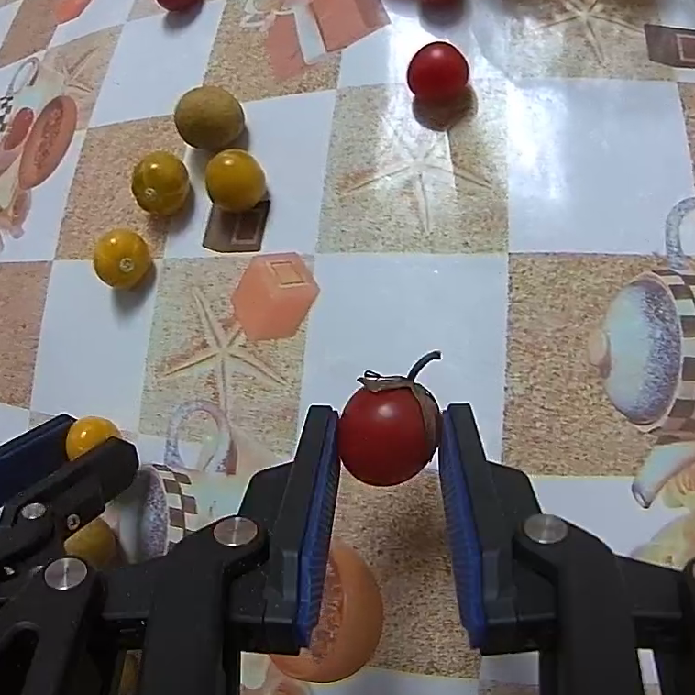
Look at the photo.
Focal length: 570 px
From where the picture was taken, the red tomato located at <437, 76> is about 18cm away.
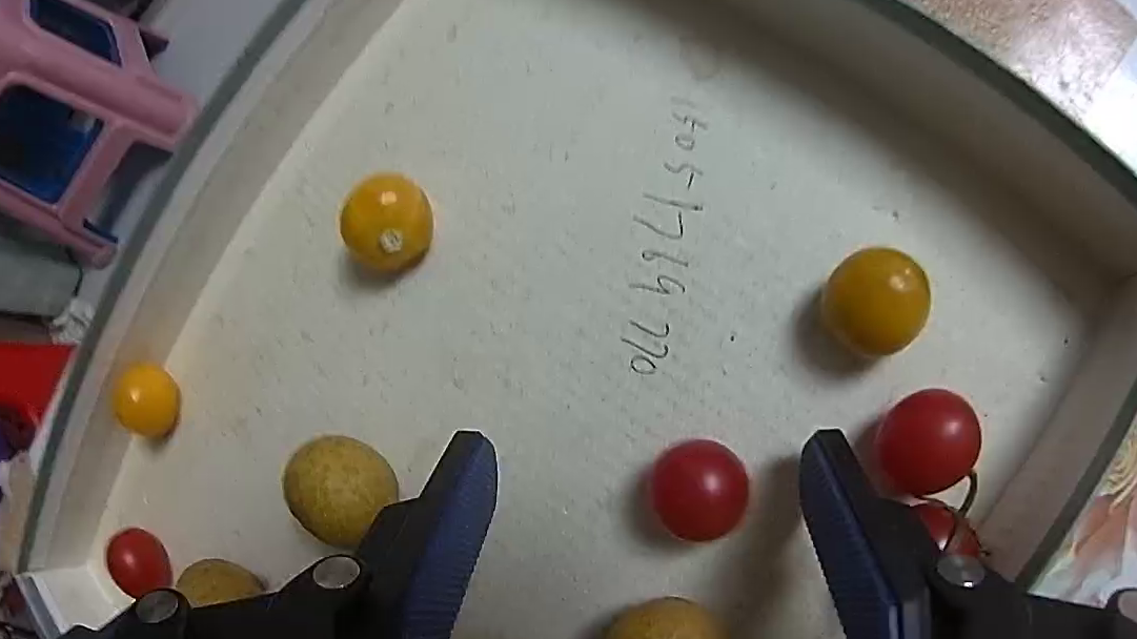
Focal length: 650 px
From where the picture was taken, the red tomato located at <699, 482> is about 12cm away.
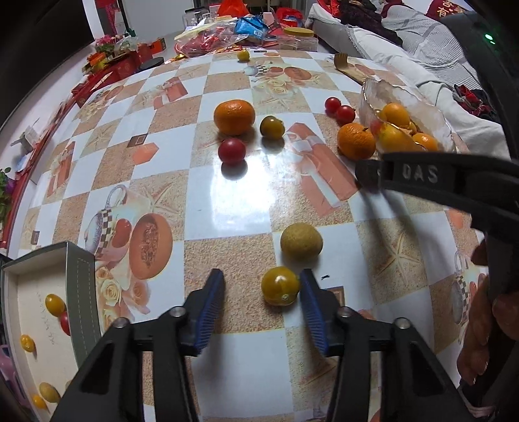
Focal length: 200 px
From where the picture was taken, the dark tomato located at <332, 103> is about 19cm away.
